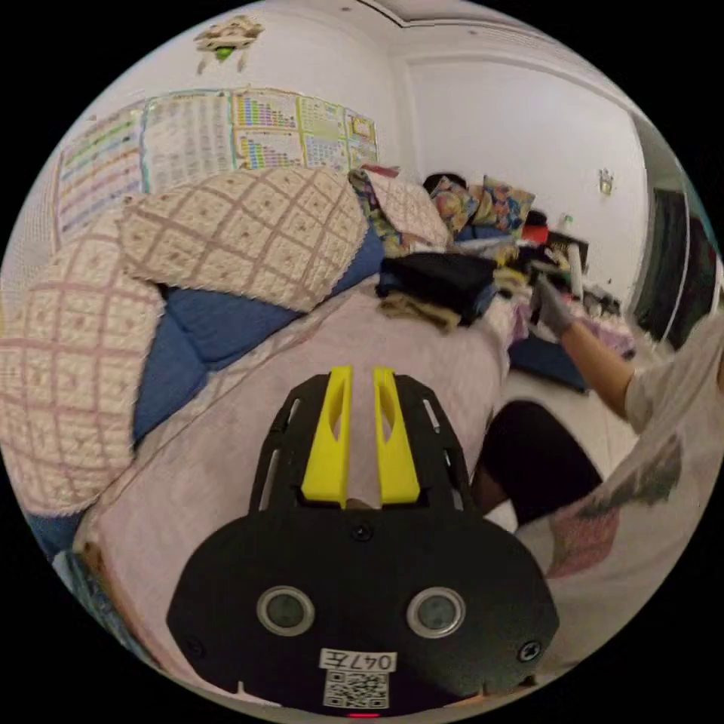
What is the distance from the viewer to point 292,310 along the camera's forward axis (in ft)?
2.379

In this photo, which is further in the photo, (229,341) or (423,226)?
(423,226)

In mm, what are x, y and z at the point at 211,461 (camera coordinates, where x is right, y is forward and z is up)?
(-339, 375, -209)

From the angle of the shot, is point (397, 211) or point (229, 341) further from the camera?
point (397, 211)

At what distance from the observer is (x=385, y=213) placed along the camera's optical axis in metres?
1.103

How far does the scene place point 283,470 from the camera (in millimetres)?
67

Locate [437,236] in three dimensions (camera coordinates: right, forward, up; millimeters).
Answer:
(586, 1432, 1031)

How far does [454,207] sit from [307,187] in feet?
5.254

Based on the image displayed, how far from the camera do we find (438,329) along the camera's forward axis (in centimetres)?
68.2

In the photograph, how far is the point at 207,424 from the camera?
44.7 centimetres

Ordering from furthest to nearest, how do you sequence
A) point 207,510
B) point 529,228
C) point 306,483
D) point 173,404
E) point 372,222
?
point 529,228 > point 372,222 > point 173,404 > point 207,510 > point 306,483

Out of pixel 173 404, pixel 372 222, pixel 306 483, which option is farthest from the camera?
pixel 372 222

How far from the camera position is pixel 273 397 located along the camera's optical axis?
1.664 feet

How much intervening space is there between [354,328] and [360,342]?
0.082 m

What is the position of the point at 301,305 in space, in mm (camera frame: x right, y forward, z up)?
(-227, 738, 228)

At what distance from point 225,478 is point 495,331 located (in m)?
0.933

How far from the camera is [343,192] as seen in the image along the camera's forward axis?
33.35 inches

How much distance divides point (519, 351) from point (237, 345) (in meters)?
1.329

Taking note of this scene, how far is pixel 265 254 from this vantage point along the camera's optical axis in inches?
23.80

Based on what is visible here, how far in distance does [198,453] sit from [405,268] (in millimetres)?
843

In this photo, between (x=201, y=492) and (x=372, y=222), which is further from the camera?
(x=372, y=222)

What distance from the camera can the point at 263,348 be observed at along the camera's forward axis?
674 mm

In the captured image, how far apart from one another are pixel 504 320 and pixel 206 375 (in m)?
1.176
